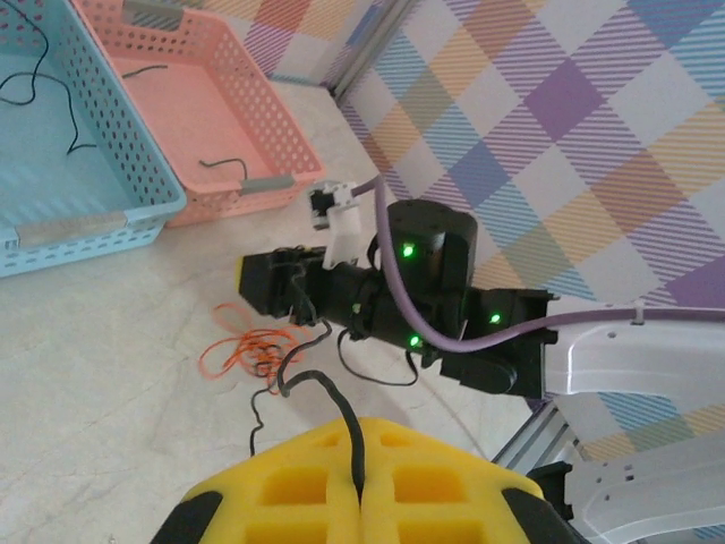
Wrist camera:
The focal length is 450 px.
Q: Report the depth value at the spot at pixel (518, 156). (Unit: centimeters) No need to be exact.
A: ~73 cm.
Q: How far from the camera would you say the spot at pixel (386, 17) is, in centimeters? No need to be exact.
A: ~81 cm.
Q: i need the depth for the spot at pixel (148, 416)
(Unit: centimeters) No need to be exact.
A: ~39 cm.
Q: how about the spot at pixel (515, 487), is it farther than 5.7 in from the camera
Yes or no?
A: No.
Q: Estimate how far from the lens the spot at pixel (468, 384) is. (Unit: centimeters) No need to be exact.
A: ~33 cm.
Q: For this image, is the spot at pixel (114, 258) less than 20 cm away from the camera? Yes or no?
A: No.
